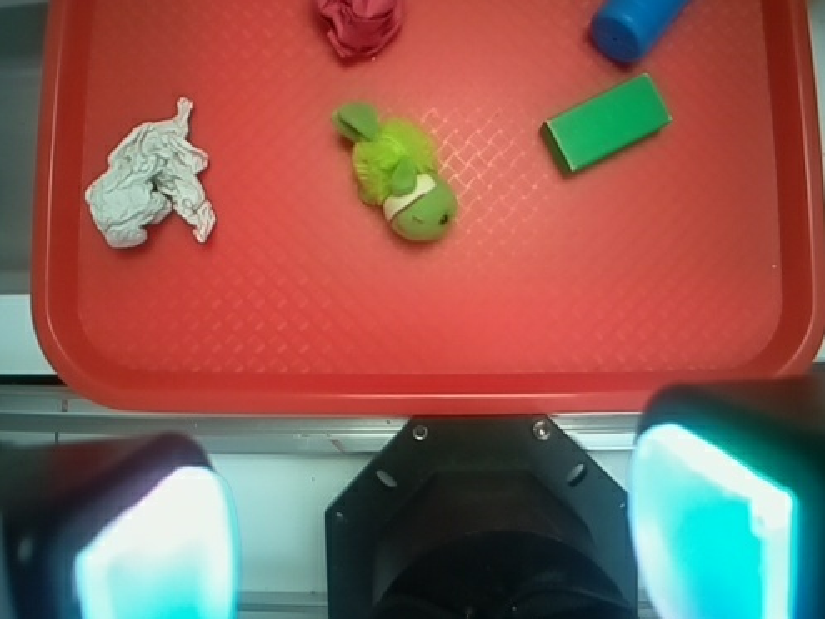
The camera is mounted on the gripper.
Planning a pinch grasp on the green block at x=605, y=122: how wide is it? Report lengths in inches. 1.2 in
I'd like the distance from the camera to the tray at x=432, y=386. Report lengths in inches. 10.9 in
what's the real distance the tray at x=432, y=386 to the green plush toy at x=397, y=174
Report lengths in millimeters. 106 mm
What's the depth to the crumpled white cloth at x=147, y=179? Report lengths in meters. 0.279 m
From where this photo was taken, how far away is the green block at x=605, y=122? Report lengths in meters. 0.285 m
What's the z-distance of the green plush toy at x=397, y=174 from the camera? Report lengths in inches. 10.2 in
